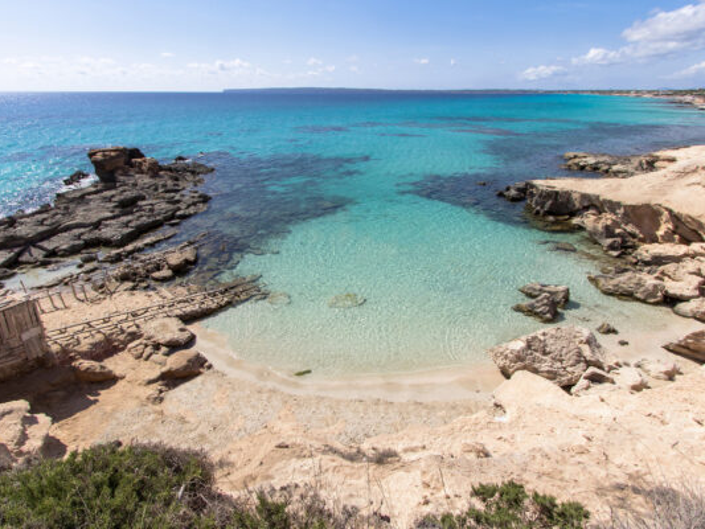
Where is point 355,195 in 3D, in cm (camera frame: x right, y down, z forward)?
(22, -595, 3206)

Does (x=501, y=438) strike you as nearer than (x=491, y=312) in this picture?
Yes

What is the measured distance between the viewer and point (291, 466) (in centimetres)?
772

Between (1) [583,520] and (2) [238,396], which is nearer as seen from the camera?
(1) [583,520]

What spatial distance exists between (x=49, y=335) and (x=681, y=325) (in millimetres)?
23386

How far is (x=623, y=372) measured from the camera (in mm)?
10856

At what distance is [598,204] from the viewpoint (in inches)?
949

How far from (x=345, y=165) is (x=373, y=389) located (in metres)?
34.2

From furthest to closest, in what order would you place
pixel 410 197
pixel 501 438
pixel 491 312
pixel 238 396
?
1. pixel 410 197
2. pixel 491 312
3. pixel 238 396
4. pixel 501 438

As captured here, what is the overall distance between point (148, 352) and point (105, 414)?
287 cm

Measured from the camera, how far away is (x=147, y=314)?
51.3 feet

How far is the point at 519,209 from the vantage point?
27.8 meters

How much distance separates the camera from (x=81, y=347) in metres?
13.0

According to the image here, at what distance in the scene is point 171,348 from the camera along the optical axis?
540 inches

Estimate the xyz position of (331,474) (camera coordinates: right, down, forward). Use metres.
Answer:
(-0.41, 4.06, 7.25)

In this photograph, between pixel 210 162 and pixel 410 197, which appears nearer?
pixel 410 197

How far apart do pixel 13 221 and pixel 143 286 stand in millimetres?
14985

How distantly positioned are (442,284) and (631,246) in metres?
12.0

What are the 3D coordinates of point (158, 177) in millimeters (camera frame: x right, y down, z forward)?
(-19256, -8583, 36957)

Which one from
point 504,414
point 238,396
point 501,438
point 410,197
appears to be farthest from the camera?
point 410,197

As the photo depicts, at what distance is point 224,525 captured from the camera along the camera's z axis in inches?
218

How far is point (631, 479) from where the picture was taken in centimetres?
629

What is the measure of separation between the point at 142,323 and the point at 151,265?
19.7 ft
